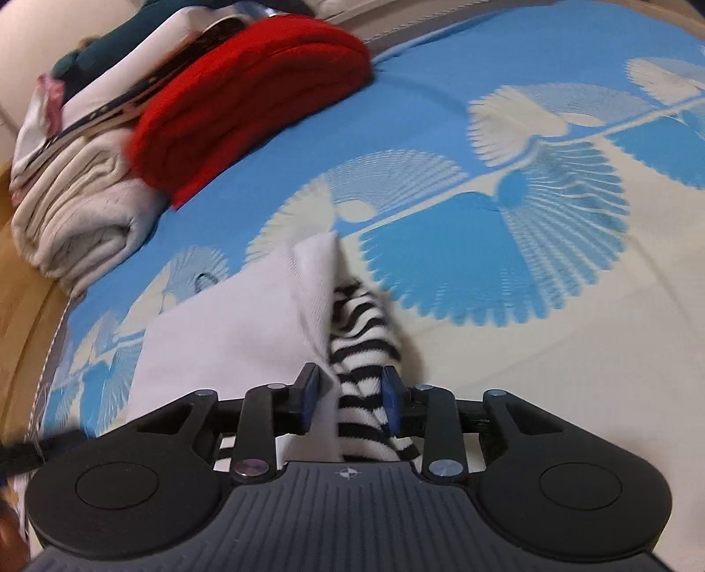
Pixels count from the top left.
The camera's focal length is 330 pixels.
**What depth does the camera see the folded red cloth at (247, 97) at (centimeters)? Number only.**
56

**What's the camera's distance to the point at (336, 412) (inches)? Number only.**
5

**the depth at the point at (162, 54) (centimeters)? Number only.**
51

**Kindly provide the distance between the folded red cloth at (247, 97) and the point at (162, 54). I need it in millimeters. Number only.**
266

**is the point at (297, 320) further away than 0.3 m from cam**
No.

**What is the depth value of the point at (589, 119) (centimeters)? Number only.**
26

